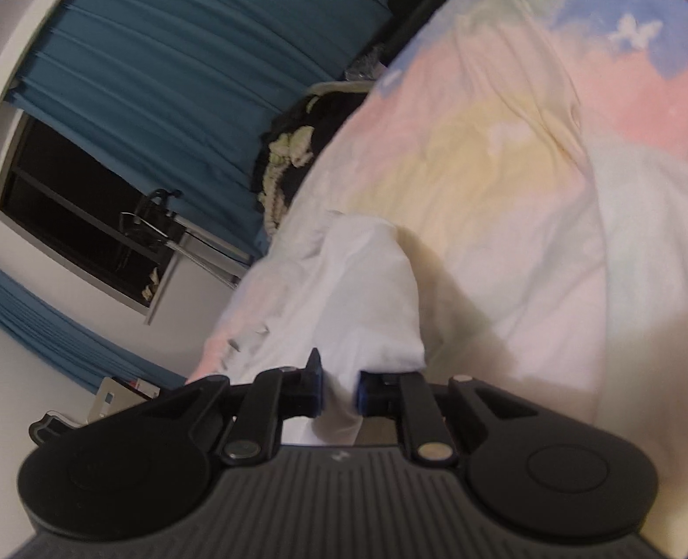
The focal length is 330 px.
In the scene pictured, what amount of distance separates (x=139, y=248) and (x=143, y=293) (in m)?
0.308

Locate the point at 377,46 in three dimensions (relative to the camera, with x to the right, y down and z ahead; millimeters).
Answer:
(118, -792, 906)

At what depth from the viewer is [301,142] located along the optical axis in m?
1.233

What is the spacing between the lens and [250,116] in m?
1.505

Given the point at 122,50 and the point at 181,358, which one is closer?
the point at 122,50

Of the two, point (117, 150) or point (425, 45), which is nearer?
point (425, 45)

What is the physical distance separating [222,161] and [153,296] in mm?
916

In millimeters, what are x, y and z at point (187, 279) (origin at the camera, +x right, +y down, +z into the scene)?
(-907, 2, 1749)

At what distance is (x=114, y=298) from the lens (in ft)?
5.402

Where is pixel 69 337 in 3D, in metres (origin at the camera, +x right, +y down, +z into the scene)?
(-1.742, 0.370, 1.512)

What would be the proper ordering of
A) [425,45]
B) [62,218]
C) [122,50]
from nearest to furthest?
[425,45], [122,50], [62,218]

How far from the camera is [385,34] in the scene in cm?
88.7

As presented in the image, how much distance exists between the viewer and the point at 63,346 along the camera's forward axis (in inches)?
59.44

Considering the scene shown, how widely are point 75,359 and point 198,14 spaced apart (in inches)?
86.44

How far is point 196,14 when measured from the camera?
114.8 centimetres

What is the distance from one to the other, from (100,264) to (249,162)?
1.172 meters

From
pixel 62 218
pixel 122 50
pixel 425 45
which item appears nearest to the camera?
pixel 425 45

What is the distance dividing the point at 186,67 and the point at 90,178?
0.847 meters

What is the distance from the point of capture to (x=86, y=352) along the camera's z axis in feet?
5.186

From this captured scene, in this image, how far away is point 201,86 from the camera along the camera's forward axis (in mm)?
1356

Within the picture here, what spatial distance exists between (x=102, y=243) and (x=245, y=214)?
3.230 ft

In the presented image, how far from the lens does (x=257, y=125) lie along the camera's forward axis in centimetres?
153.7

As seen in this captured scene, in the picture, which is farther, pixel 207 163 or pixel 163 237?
pixel 207 163
